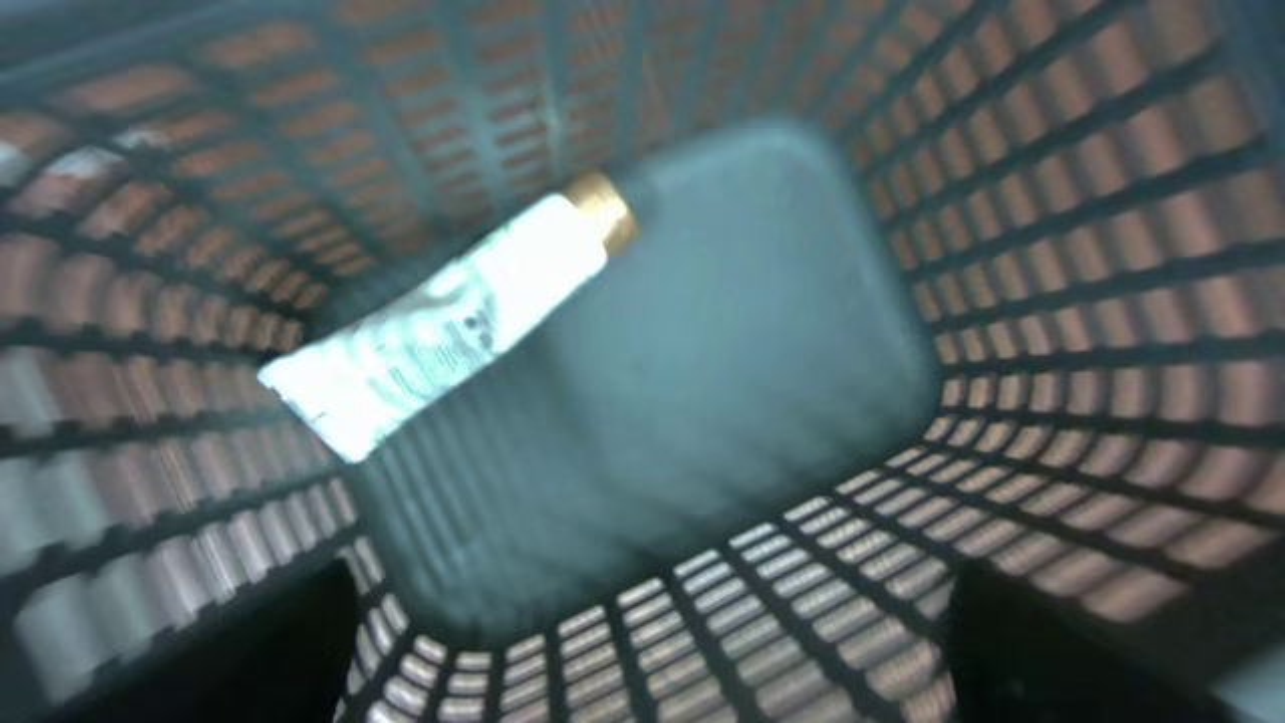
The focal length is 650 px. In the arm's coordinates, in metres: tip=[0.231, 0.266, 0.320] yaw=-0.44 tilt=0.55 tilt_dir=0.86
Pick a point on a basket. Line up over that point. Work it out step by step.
Basket: at (266, 149)
Where the gripper would land: (562, 453)
Gap right in the picture ≈ -0.114 m
Gap up in the picture ≈ 0.119 m
Picture right, in the arm's axes = (cos(yaw), sin(yaw)) = (cos(-0.44), sin(-0.44)) = (0.905, -0.426)
Picture up, in the arm's axes = (-sin(yaw), cos(yaw)) = (0.426, 0.905)
Move = gap right × picture right + gap up × picture up = -0.114 × (0.905, -0.426) + 0.119 × (0.426, 0.905) = (-0.052, 0.156) m
Target = tip + move = (0.231, 0.266) + (-0.052, 0.156) = (0.179, 0.422) m
Length of the move = √((-0.052)² + 0.156²) = 0.164 m
Lined up before the move (within 0.02 m)? 0.164 ≥ 0.02, so no
